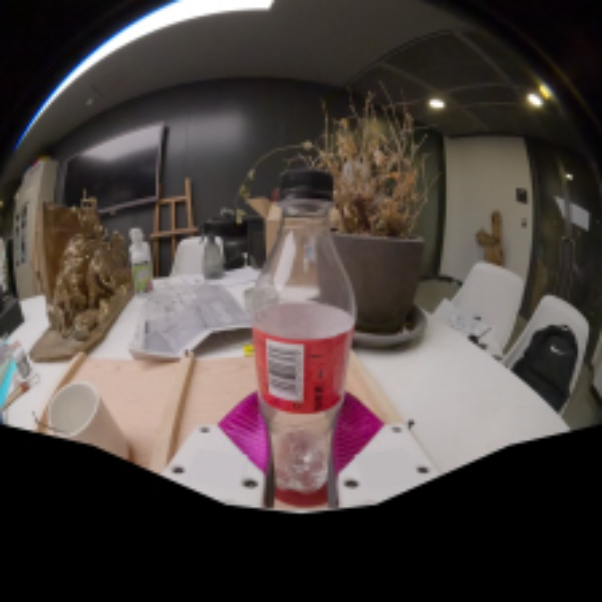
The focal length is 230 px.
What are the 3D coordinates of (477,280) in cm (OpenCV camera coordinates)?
(96.7, -10.4, 103.0)

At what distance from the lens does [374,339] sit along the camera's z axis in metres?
0.381

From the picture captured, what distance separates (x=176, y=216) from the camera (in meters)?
2.007

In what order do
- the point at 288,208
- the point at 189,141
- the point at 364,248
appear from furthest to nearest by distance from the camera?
the point at 189,141, the point at 364,248, the point at 288,208

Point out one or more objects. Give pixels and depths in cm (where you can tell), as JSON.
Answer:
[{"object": "papers", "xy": [194, 315], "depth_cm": 50.8}, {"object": "white bench", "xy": [458, 391], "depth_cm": 28.6}, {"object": "clear plastic bottle", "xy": [305, 350]}]

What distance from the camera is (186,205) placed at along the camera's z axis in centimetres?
200.1

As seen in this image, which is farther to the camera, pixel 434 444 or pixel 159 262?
pixel 159 262

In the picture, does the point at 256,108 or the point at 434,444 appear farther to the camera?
the point at 256,108

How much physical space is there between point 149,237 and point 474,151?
465.0cm

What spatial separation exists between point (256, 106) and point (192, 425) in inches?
106.79

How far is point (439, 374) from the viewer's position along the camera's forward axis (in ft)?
1.084

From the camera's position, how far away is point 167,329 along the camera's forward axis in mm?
454

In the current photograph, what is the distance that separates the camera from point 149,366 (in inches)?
13.13

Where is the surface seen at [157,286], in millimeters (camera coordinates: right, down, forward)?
(-501, -46, 698)

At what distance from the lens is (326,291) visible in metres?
0.092

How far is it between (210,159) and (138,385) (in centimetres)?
232.4

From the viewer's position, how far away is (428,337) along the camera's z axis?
449 mm

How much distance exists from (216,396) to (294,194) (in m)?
0.291
